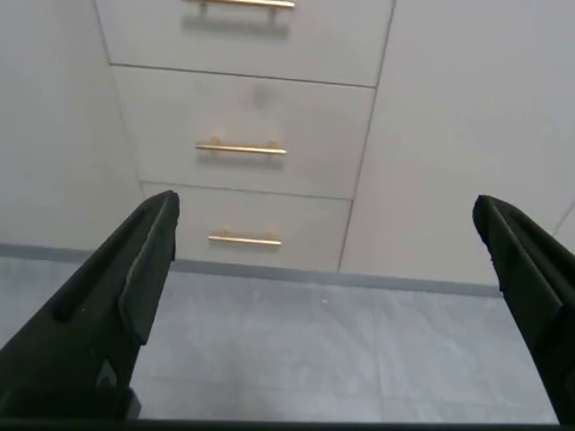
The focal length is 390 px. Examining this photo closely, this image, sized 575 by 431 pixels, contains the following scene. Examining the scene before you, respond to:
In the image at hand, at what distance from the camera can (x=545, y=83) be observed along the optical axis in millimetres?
599

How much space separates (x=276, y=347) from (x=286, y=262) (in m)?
0.20

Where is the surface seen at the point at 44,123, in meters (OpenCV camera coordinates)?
(-0.427, -0.162, 0.699)

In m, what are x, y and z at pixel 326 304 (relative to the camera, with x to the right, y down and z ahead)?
(0.093, 0.213, 0.937)

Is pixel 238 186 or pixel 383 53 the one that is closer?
pixel 383 53

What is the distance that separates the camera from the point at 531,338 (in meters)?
0.09

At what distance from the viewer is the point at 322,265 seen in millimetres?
942

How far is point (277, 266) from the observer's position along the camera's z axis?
954 millimetres

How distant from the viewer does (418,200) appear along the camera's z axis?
0.78 meters

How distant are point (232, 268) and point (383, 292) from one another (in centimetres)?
37.8

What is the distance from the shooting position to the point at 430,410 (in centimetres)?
79.2

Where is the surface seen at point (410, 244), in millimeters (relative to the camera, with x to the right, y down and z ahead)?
(276, 66, 875)

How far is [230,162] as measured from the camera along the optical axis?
73.3 cm

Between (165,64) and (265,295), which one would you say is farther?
(265,295)

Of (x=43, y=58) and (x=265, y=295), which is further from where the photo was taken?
(x=265, y=295)

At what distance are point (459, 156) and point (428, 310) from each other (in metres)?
0.41

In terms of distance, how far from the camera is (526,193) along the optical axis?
29.90 inches

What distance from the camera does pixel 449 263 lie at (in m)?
0.92

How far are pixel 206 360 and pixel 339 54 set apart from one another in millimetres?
660

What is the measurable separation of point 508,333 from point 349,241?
44.7 centimetres

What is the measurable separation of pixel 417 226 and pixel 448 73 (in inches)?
13.50
